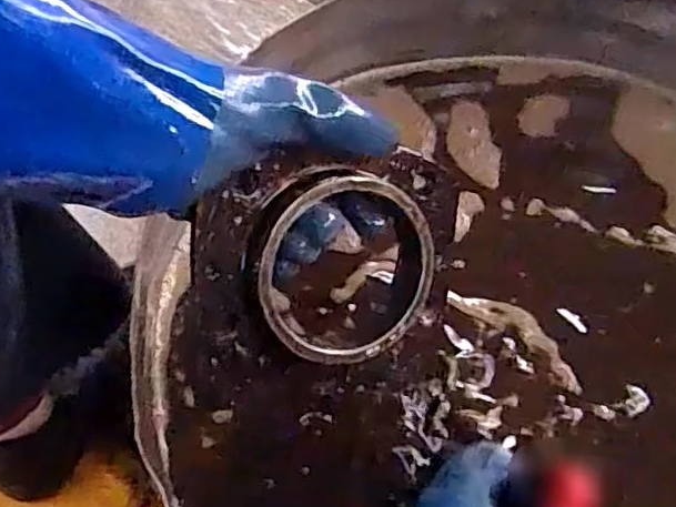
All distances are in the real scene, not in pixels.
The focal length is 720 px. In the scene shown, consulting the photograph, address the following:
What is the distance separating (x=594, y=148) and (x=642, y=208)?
6.4 cm

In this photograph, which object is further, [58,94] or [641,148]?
[641,148]

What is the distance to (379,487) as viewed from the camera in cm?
42.6

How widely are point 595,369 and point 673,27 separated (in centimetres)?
26.8

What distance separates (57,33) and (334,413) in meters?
0.27

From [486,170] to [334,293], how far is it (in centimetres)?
15.6

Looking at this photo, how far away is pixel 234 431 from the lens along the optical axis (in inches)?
17.04

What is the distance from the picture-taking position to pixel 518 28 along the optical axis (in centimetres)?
56.6

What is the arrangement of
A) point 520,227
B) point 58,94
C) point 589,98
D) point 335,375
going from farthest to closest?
point 589,98
point 520,227
point 335,375
point 58,94

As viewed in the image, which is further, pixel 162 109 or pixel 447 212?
pixel 447 212

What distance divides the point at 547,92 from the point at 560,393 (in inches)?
9.93

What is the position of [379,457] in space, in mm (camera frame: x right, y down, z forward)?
(25, 124, 434)

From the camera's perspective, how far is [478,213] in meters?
0.53

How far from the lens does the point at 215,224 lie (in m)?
0.34

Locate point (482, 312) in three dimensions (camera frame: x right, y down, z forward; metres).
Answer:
(0.098, 0.040, 0.487)

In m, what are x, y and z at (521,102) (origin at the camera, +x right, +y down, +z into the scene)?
(0.146, -0.120, 0.574)

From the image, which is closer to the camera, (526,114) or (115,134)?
(115,134)

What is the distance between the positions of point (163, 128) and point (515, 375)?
28.1cm

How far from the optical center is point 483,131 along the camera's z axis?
0.56m

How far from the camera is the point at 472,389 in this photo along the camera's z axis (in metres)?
0.46

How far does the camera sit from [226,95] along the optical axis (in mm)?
309

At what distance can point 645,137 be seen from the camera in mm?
565

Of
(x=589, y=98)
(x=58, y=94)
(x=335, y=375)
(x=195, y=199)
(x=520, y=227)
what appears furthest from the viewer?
(x=589, y=98)
